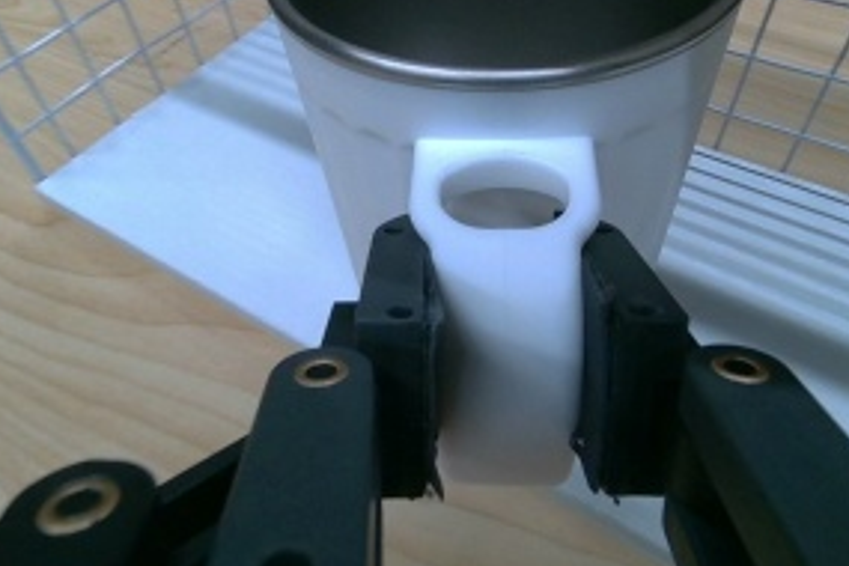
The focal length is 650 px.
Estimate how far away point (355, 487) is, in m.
0.052
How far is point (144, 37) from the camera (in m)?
0.361
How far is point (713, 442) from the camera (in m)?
0.062
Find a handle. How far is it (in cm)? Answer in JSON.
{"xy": [507, 266], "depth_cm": 8.1}
